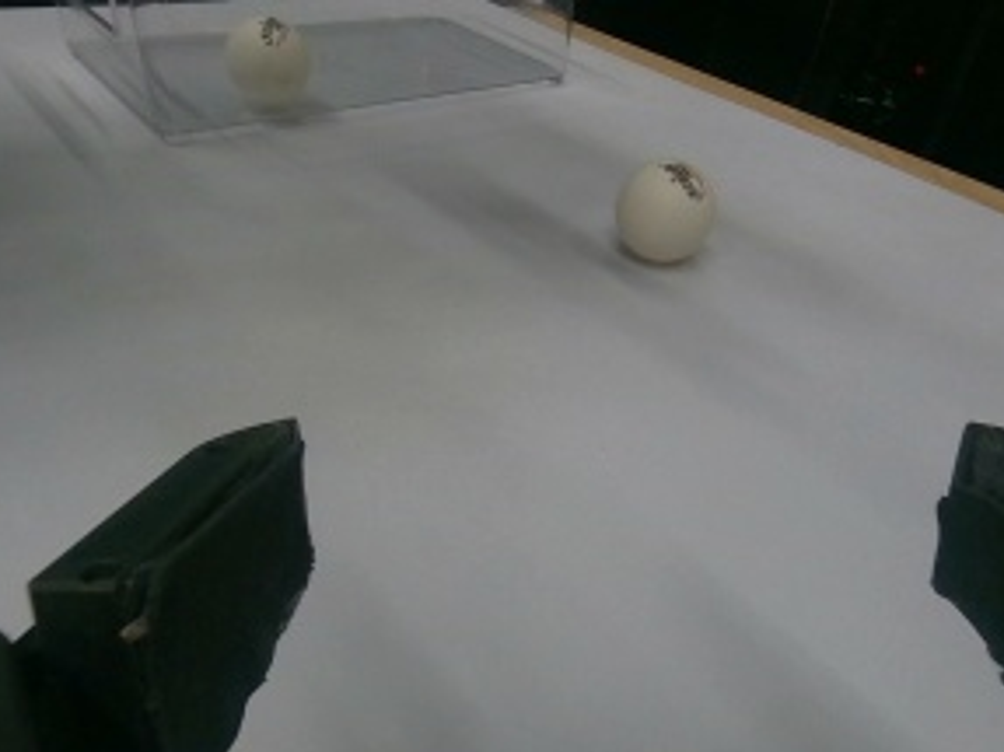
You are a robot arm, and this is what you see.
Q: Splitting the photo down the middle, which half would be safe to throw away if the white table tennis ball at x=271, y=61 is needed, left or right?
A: right
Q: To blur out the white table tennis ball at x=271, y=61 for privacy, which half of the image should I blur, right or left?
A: left
